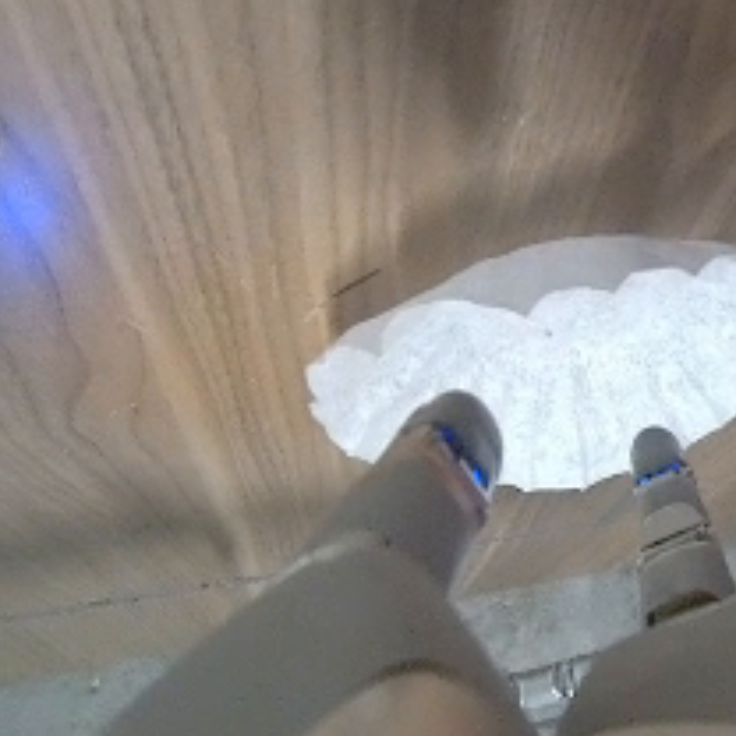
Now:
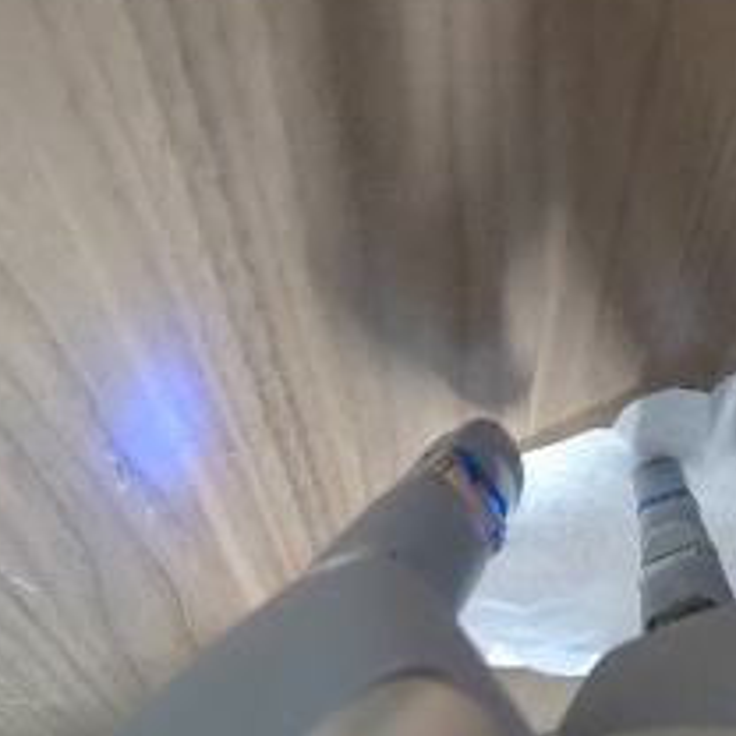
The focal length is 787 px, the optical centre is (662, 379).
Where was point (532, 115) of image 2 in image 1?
out of view
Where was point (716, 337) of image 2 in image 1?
[564, 65]
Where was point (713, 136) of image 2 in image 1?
out of view
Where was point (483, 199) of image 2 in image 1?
out of view
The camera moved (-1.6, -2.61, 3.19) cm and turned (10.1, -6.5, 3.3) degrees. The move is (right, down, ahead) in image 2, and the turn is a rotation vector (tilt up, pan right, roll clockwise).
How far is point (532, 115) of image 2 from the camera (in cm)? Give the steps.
Same point in image 1: out of view, so can't triangulate
Estimated depth ≈ 11.6 cm
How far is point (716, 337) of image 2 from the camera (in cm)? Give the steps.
Same point in image 1: (564, 65)
Lens distortion: small, but non-square pixels can throw off triangulation
Estimated depth ≈ 17.0 cm
